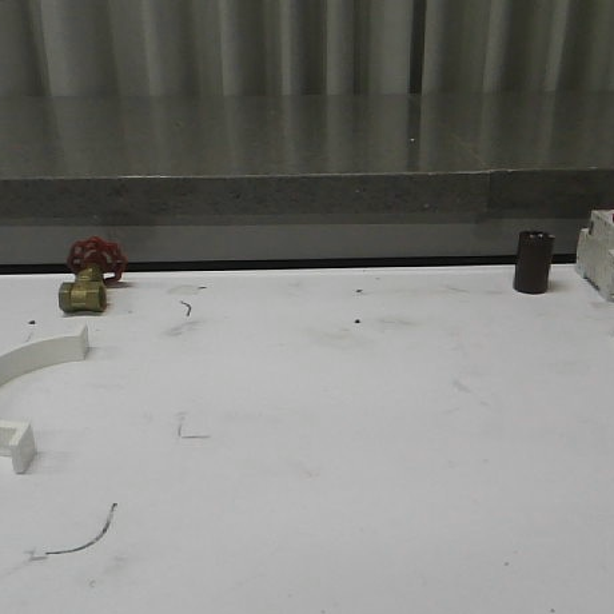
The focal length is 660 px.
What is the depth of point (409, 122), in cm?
125.8
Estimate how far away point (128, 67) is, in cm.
128.1
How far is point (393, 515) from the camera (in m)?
0.34
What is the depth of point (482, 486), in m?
0.36
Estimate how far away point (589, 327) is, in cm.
53.5
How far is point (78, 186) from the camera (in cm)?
62.0
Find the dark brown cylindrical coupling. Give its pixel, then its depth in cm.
(533, 248), 57.6 cm
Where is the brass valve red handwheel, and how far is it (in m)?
(95, 260), 0.600 m
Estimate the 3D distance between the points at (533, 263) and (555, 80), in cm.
80.2
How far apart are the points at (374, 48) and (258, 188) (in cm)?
73.3
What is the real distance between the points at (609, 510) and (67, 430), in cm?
31.8
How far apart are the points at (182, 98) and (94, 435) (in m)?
0.97
